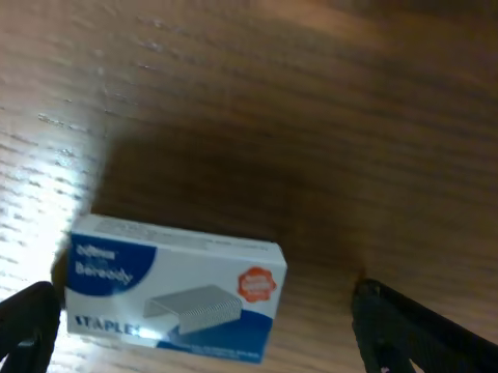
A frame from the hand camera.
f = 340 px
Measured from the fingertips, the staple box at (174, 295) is 0.019 m away.
